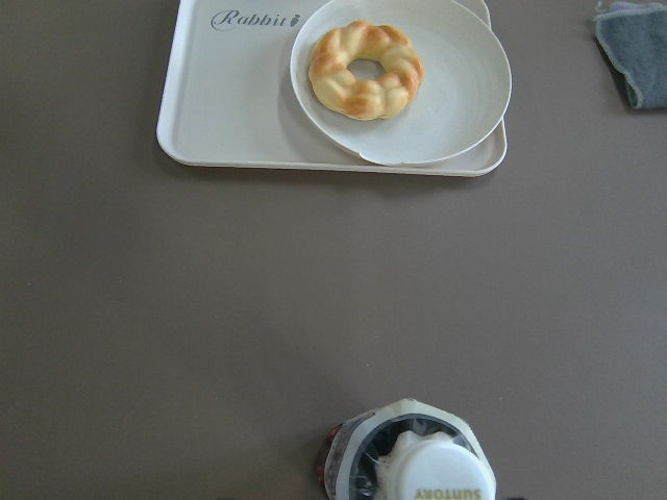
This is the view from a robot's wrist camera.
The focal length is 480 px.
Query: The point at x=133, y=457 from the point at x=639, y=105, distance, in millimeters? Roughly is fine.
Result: 528 mm
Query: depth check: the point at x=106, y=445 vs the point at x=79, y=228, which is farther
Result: The point at x=79, y=228
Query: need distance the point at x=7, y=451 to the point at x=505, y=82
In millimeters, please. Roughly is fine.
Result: 491 mm
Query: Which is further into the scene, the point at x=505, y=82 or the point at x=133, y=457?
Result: The point at x=505, y=82
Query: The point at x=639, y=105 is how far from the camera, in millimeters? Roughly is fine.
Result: 460 mm
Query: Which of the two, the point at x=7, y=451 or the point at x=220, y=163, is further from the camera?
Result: The point at x=220, y=163
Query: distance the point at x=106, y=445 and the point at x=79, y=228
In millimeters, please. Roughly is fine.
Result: 170 mm
